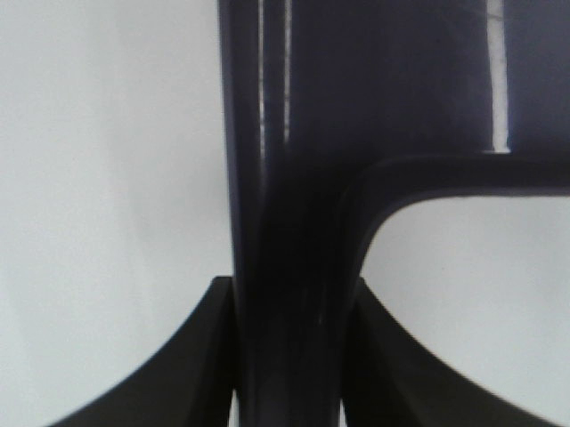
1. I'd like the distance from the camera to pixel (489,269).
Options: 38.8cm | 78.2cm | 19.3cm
19.3cm
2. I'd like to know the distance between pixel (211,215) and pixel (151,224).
2.6cm
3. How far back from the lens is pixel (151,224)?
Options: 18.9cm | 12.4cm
18.9cm
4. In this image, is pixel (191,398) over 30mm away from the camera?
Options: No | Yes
Yes
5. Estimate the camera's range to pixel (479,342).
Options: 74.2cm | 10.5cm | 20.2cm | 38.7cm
20.2cm
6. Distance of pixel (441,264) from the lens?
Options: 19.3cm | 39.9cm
19.3cm
